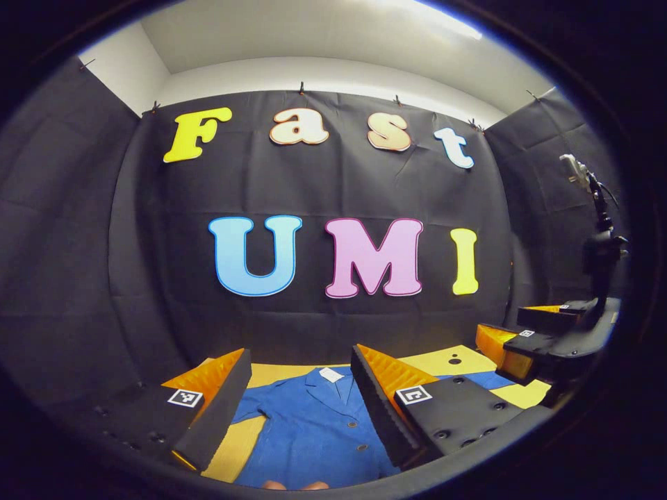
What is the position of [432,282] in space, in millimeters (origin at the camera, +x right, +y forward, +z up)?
(390, 798, -137)

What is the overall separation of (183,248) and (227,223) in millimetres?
206

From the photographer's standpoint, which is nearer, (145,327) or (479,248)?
(145,327)

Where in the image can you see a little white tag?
(330, 375)

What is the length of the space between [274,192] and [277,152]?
0.200m

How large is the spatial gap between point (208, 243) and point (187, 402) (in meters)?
0.772

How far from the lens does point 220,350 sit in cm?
68.9

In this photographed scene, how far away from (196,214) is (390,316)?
0.843 meters

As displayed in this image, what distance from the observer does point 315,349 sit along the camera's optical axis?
2.519 feet

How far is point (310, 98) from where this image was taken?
2.669ft

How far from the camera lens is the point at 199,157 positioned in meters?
0.709

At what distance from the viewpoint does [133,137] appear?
0.606m

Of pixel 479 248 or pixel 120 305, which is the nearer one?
pixel 120 305

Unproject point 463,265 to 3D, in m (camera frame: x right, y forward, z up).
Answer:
(0.551, 0.816, -0.067)

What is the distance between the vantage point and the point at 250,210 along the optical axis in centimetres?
74.3

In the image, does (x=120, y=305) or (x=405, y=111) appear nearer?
(x=120, y=305)

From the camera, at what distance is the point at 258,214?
2.457 feet

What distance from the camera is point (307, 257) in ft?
2.539
